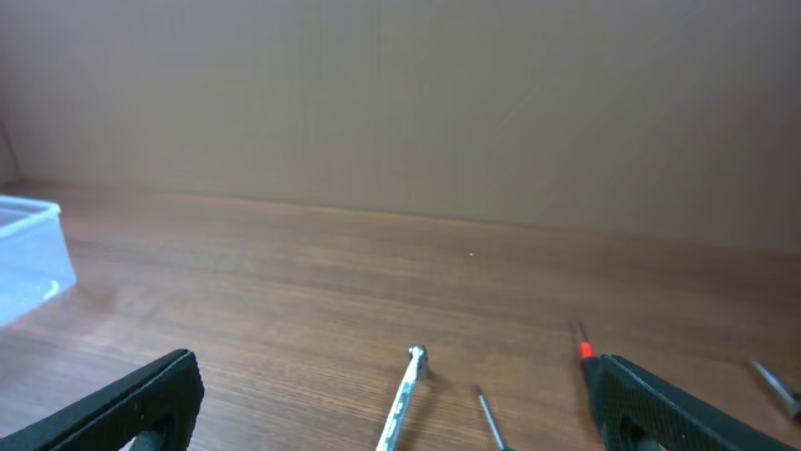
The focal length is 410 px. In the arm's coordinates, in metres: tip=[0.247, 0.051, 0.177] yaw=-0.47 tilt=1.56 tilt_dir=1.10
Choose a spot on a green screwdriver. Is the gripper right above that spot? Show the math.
Green screwdriver: at (479, 393)
Going straight down, the gripper lands: below the image
Gap right in the image ≈ 0.066 m
Gap up in the image ≈ 0.170 m
Image right, in the arm's axes = (cos(yaw), sin(yaw)) = (cos(-0.47), sin(-0.47)) = (0.892, -0.453)
Image up, in the arm's axes = (-sin(yaw), cos(yaw)) = (0.453, 0.892)
Move = gap right × image right + gap up × image up = 0.066 × (0.892, -0.453) + 0.170 × (0.453, 0.892) = (0.136, 0.122) m
Goal = tip + move = (0.247, 0.051) + (0.136, 0.122) = (0.383, 0.173) m
Length of the move = √(0.136² + 0.122²) = 0.183 m
Lined up (within 0.02 m)? 0.183 ≥ 0.02, so no
